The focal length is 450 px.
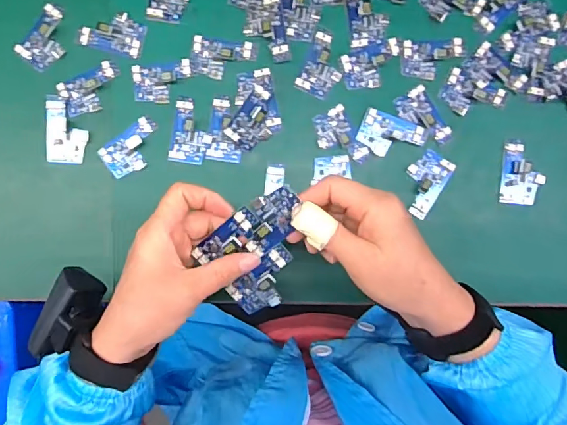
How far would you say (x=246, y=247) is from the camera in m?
0.334

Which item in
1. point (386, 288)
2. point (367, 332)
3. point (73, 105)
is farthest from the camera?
point (367, 332)

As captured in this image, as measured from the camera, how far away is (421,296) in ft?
0.974

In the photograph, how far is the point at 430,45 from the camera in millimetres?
433

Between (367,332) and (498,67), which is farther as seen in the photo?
(367,332)

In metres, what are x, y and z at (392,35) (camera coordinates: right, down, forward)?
(0.098, -0.160, 0.431)

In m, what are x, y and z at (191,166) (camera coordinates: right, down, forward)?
(-0.085, -0.042, 0.413)

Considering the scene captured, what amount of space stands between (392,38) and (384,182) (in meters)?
0.130

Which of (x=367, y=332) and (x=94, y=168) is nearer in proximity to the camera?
(x=94, y=168)

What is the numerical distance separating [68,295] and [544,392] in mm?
355

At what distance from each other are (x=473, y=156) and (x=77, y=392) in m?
0.391

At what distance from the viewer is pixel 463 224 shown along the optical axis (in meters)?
0.437

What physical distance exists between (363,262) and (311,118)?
0.569 ft

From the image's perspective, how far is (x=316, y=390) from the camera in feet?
1.187

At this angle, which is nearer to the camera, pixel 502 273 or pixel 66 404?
pixel 66 404

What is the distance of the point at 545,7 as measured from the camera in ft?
1.466

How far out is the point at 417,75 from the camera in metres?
0.435

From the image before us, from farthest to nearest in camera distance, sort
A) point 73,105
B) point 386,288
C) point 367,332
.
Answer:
point 367,332 → point 73,105 → point 386,288

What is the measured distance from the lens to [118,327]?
29.5cm

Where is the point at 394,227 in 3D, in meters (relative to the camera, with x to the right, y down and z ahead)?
(0.072, 0.011, 0.302)

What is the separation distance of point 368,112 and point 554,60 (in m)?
0.179

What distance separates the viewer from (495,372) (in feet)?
1.051

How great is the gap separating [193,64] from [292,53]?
0.296 feet
